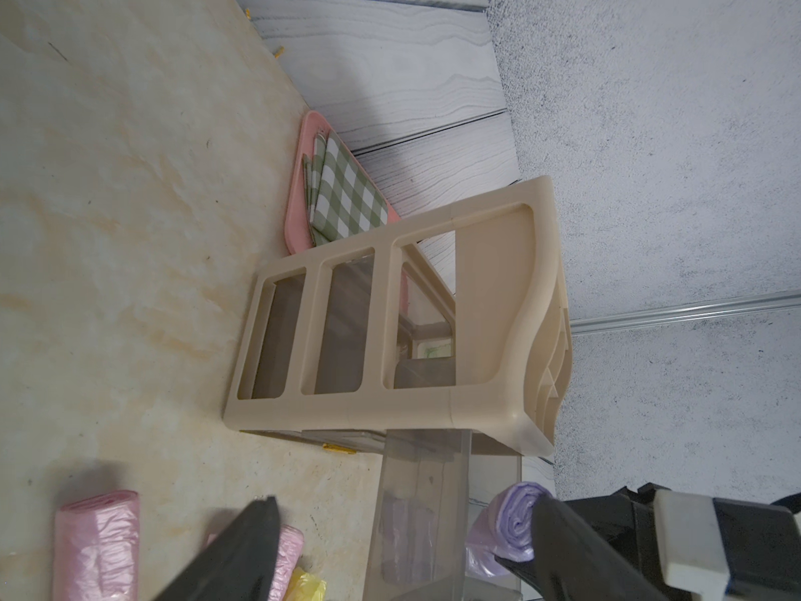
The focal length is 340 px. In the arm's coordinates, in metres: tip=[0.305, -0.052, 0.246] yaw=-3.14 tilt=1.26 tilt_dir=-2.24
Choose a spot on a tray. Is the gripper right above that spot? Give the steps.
Tray: pixel (300, 207)
Going straight down, the gripper lands at: (38, 482)
Error right in the image: about 0.160 m
Error up in the image: about 0.286 m
Image right, in the arm's axes = (cos(yaw), sin(yaw)) = (cos(-3.14), sin(-3.14)) = (-1.000, -0.002)
Image up, in the arm's axes = (-sin(yaw), cos(yaw)) = (0.002, -1.000)
Move = error right * image right + error up * image up = 0.160 * (-1.000, -0.002) + 0.286 * (0.002, -1.000) = (-0.159, -0.286) m
Target = tip + move = (0.305, -0.052) + (-0.159, -0.286) = (0.146, -0.338) m
Distance to move = sqrt((-0.159)^2 + (-0.286)^2) = 0.327 m
Lined up (within 0.02 m)? 0.327 >= 0.02, so no
